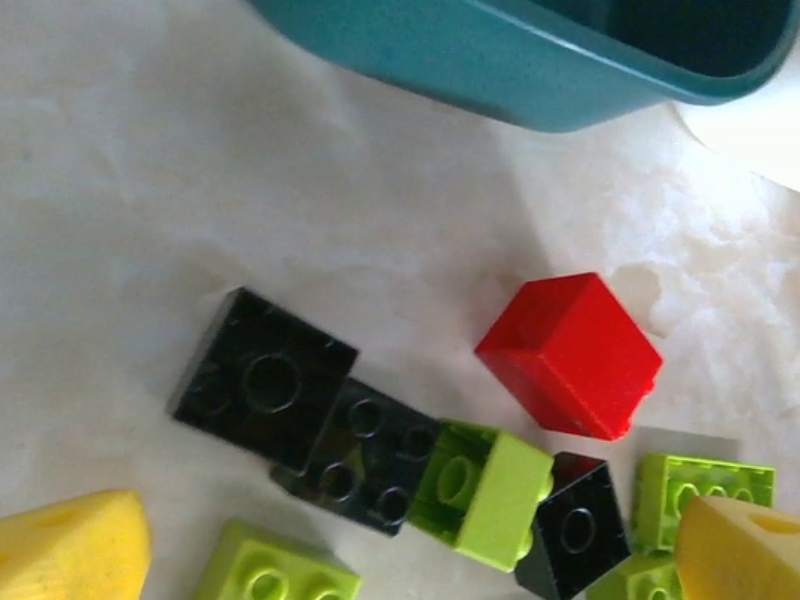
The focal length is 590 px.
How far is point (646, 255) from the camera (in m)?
0.22
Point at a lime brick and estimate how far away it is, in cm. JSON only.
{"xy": [485, 483], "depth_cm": 14.5}
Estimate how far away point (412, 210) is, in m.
0.18
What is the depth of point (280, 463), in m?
0.13
